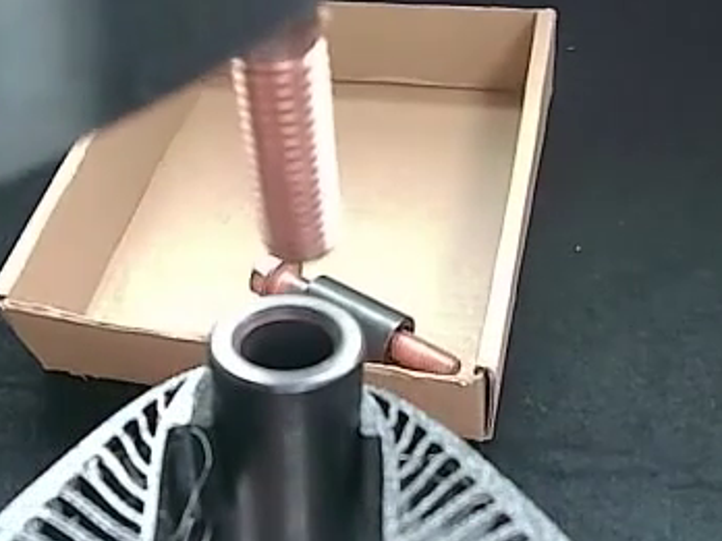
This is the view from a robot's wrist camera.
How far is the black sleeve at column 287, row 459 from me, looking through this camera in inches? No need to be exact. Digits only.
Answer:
5
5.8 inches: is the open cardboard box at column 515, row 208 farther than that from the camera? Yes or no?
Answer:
yes
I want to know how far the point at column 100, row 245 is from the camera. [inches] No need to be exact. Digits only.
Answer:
13
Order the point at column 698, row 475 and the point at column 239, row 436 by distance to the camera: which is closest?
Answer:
point at column 239, row 436
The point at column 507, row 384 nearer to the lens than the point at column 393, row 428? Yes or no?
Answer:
no
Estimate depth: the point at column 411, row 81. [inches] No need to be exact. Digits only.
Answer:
15
